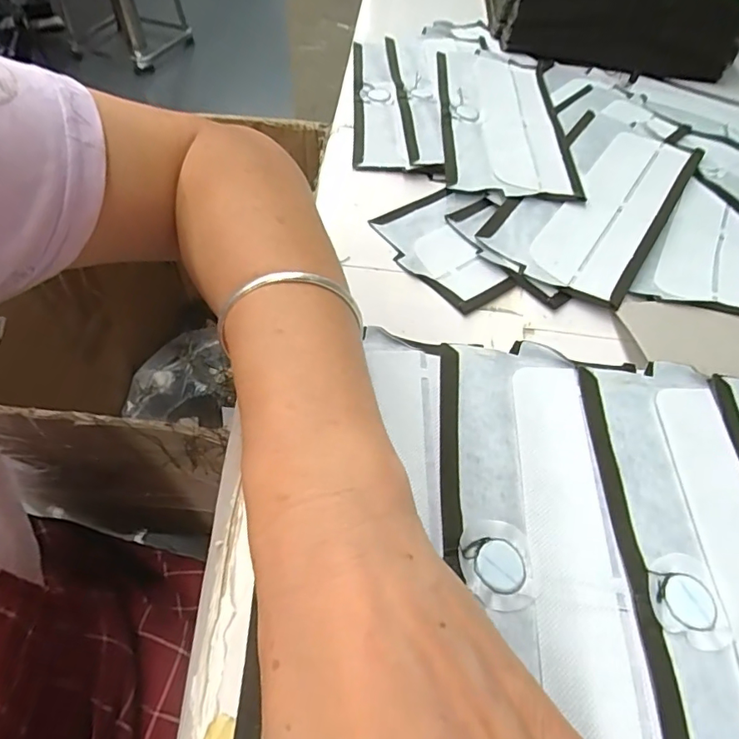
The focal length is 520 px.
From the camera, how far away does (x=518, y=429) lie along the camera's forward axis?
0.832ft

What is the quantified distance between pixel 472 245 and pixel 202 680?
301 millimetres

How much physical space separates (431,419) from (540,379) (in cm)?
6.7

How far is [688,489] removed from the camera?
24.3cm

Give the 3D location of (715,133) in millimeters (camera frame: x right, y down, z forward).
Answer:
(315, -215, 472)

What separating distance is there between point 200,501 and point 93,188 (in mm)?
262

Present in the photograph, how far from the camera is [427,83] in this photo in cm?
49.0

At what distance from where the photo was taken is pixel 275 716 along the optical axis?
0.453 ft

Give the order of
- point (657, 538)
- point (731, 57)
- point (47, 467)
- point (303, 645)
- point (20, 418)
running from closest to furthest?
point (303, 645)
point (657, 538)
point (20, 418)
point (47, 467)
point (731, 57)

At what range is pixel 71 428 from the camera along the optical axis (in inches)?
13.13

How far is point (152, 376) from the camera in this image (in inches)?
23.76

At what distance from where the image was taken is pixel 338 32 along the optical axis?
1.333 metres

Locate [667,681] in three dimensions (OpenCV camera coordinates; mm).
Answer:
(113, 118, 196)

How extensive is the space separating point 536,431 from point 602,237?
7.69 inches

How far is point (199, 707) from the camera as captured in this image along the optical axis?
0.185m

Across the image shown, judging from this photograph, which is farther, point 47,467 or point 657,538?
point 47,467

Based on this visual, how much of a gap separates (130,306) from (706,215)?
560mm

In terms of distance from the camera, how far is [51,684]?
0.286 metres

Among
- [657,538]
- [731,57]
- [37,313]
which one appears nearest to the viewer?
[657,538]

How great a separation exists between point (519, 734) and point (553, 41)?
59.7cm

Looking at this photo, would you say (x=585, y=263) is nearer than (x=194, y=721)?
No

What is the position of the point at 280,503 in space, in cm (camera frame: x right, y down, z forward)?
(-2.7, 4.1, 15.9)

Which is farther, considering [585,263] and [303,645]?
[585,263]
